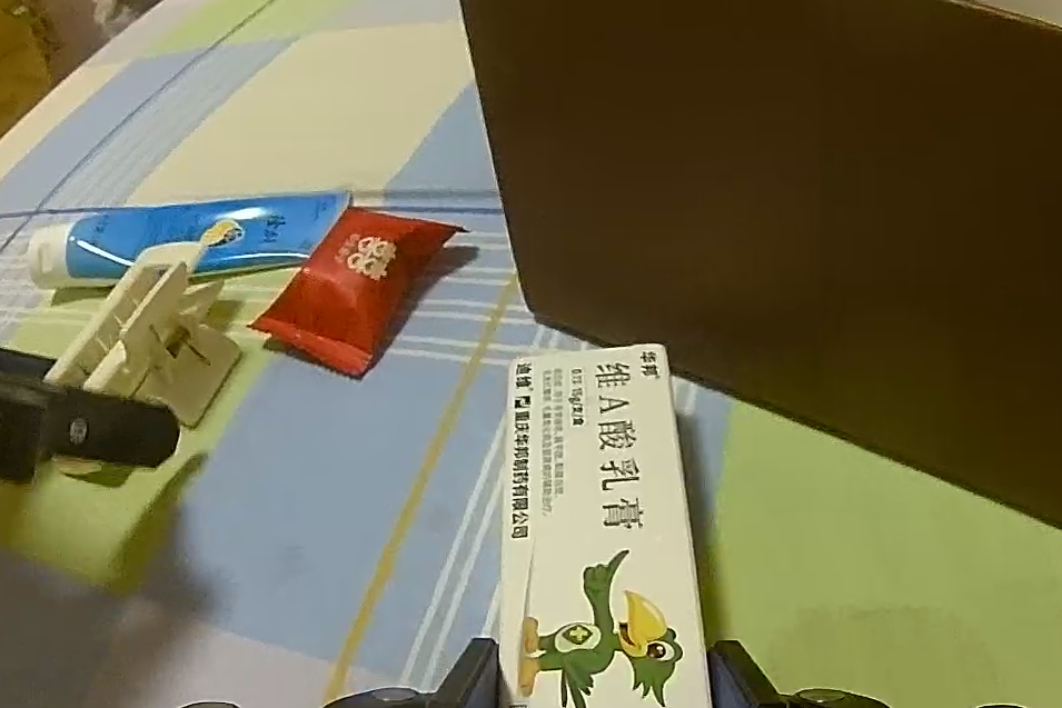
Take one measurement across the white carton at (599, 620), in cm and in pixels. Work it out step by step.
Physical size ≈ 3.3 cm
Edges: (501, 629), (699, 612)
Apparent size = √((699 − 501)² + (629 − 612)²) = 199 px
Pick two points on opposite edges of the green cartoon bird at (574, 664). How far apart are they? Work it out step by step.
Physical size ≈ 2.6 cm
Edges: (522, 696), (661, 614)
Apparent size = √((661 − 522)² + (696 − 614)²) = 161 px
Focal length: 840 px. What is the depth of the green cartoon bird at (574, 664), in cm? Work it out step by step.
Depth = focal length × physical size / apparent size = 840 × 2.6 / 161 = 13.6 cm
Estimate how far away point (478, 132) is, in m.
0.32
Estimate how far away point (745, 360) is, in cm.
20.7
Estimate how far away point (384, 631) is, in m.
0.19
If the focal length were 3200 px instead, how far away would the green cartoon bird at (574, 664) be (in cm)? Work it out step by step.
Depth = focal length × physical size / apparent size = 3200 × 2.6 / 161 = 51.7 cm
